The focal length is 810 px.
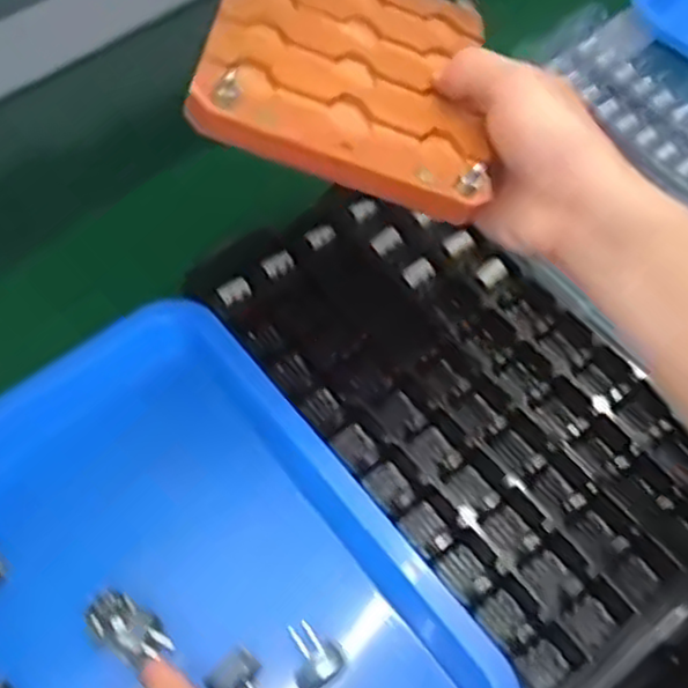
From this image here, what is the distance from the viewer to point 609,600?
0.478m

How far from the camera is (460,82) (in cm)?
40.9

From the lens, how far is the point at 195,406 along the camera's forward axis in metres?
0.567

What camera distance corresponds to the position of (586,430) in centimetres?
52.4

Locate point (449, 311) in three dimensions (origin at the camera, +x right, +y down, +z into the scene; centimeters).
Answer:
(7.1, -2.2, 55.0)

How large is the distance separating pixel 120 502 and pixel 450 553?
21.4 centimetres

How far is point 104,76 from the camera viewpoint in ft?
2.408

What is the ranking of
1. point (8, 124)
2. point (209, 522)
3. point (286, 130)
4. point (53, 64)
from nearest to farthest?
point (286, 130) < point (209, 522) < point (8, 124) < point (53, 64)

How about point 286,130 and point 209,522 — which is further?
point 209,522

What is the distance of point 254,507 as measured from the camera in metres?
0.565

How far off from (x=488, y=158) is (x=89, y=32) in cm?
81.0

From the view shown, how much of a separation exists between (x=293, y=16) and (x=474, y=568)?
1.070 feet

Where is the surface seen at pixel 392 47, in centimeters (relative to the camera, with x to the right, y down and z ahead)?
(2.7, -16.4, 44.3)

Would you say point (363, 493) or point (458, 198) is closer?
point (458, 198)

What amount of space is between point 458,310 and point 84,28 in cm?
74.1

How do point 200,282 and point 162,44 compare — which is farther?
point 162,44

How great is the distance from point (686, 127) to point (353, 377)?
33.9 cm

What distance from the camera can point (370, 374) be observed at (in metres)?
0.538

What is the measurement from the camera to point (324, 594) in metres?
0.558

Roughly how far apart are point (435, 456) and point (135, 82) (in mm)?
454

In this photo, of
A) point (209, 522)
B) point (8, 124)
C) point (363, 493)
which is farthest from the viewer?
point (8, 124)

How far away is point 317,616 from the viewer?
55.2 centimetres

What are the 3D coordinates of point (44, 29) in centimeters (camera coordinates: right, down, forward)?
(-38.4, -40.3, 100.9)
